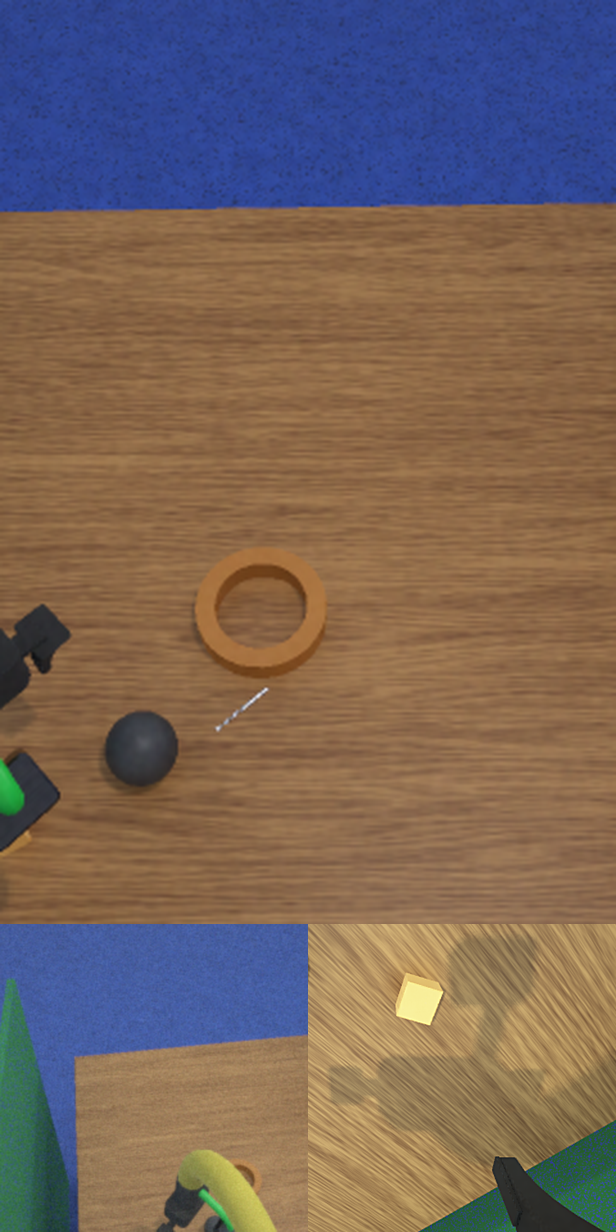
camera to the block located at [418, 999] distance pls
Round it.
21 cm or so.
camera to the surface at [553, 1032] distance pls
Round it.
27 cm or so.
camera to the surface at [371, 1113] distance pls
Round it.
28 cm or so.
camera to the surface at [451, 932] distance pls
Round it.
22 cm or so.
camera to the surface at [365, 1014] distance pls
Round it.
23 cm or so.
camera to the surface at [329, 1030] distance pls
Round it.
23 cm or so.
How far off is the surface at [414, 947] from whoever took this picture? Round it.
Roughly 21 cm.
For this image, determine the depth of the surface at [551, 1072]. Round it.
The camera is 29 cm from the surface at [551, 1072].
